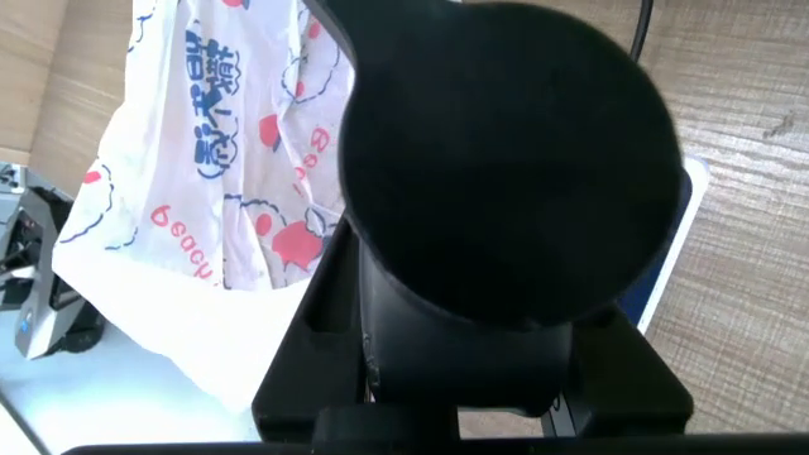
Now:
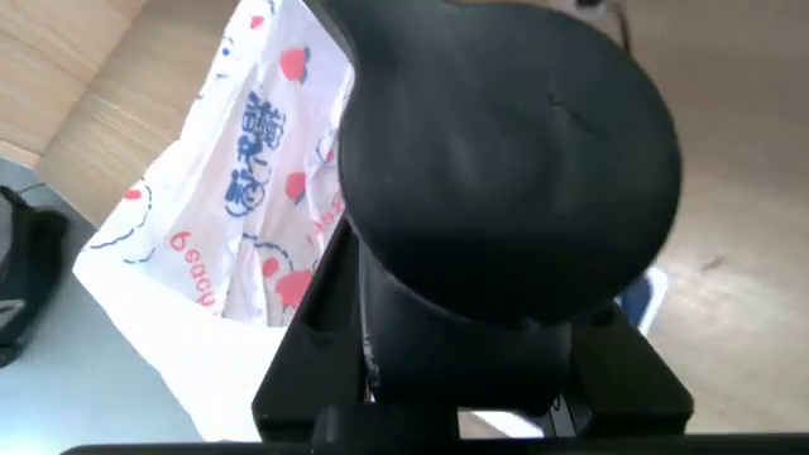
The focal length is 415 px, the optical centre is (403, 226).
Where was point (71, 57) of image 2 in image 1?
[21, 39]
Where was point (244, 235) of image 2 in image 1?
[227, 196]
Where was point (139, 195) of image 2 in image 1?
[98, 176]
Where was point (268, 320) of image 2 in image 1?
[272, 281]
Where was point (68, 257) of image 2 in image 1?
hidden
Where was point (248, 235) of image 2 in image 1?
[231, 196]
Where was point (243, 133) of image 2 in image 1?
[192, 82]
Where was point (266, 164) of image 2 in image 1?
[230, 114]
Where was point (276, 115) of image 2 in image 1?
[226, 54]
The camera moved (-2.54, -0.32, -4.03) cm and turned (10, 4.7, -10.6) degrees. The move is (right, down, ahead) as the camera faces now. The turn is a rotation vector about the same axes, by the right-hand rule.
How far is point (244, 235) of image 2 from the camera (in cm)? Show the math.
In image 1: (227, 196)
Lens distortion: small
With the camera's turn undone = (227, 196) rotated by (-10, -4.7, 10.6) degrees = (188, 232)
Shift in x = 188 - 244 = -56 px
Pixels from centre = 188 - 403 = -215 px
Depth = (focal length * move right - pixels from centre * move ahead) / shift = (415 * (-2.54) - (-215) * (-4.03)) / (-56) = (-1054.1 - 866.45) / (-56) = -1920.55 / (-56) = 34.3 cm
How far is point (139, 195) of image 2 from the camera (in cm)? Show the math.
In image 1: (98, 176)
Lens distortion: small
With the camera's turn undone = (98, 176) rotated by (-10, -4.7, 10.6) degrees = (57, 186)
Shift in x = 57 - 139 = -82 px
Pixels from centre = 57 - 403 = -346 px
Depth = (focal length * move right - pixels from centre * move ahead) / shift = (415 * (-2.54) - (-346) * (-4.03)) / (-82) = (-1054.1 - 1394.38) / (-82) = -2448.48 / (-82) = 29.9 cm
